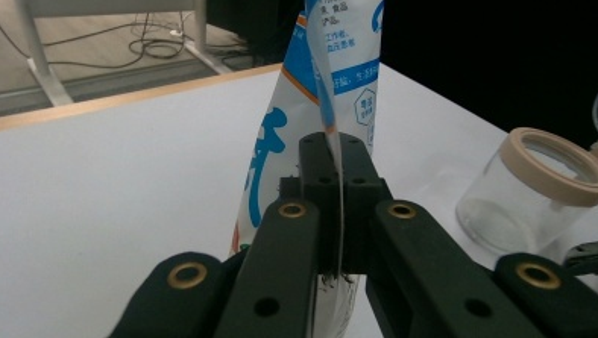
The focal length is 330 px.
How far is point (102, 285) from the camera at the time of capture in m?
0.205

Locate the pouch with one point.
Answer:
(311, 131)

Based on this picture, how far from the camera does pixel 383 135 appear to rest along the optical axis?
0.404 metres

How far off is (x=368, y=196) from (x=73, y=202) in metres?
0.246

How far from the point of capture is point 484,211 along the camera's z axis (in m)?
0.283

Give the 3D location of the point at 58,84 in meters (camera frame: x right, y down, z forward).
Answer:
(-1.011, -0.358, 1.397)

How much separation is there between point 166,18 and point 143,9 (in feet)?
2.268

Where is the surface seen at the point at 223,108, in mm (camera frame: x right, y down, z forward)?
(-86, -70, 381)

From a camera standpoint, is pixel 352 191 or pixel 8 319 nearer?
pixel 352 191

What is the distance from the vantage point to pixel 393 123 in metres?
0.433

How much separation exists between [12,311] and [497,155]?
0.353 meters

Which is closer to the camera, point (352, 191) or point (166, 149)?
point (352, 191)

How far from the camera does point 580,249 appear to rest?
0.684 ft

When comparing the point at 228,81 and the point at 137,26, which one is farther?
the point at 137,26

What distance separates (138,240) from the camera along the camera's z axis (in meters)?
0.233

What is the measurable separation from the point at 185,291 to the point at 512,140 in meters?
0.285

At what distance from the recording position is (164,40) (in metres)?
2.001

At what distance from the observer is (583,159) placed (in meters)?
0.265
